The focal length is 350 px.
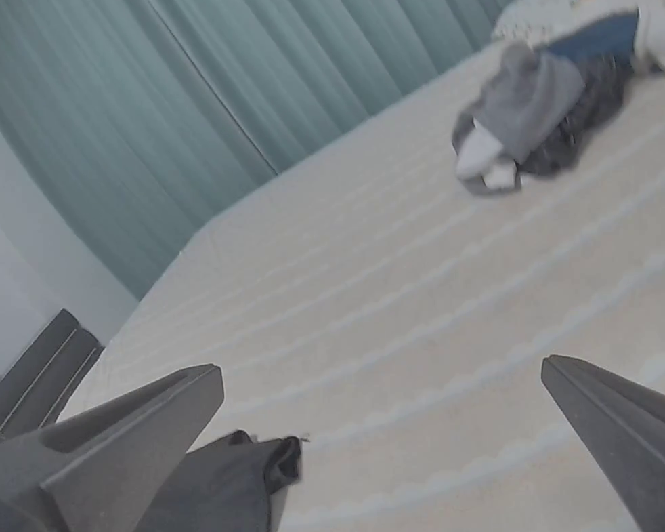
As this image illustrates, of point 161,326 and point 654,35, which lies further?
point 161,326

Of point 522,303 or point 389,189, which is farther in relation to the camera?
point 389,189

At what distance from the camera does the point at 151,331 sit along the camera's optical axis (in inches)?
36.70

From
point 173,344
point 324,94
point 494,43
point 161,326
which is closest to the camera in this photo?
point 173,344

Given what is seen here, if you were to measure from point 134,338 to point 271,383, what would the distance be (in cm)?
73.1

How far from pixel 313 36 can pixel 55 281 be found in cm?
227.2

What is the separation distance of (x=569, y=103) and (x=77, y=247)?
115.42 inches

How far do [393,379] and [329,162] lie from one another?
93.0 cm

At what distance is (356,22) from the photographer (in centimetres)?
134.4

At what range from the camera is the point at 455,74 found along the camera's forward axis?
104.4cm

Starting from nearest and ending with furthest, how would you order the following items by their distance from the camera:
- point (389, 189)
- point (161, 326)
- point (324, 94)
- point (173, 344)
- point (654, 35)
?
point (654, 35)
point (389, 189)
point (173, 344)
point (161, 326)
point (324, 94)

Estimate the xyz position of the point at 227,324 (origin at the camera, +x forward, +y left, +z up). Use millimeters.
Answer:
(670, 199, -113)

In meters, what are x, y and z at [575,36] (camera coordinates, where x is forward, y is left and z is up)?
(0.394, -0.380, 0.345)

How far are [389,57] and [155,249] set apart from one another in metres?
1.916

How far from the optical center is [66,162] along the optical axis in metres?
1.994

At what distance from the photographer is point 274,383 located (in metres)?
0.455

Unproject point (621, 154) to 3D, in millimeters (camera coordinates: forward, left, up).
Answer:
(321, -344, 119)

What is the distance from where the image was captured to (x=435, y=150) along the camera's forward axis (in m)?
0.672

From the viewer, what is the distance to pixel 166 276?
1.340 meters

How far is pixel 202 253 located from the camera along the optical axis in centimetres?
125.5

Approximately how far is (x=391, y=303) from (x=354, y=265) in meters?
0.135

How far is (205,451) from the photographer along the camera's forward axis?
0.403m

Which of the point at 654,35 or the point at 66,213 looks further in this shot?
the point at 66,213
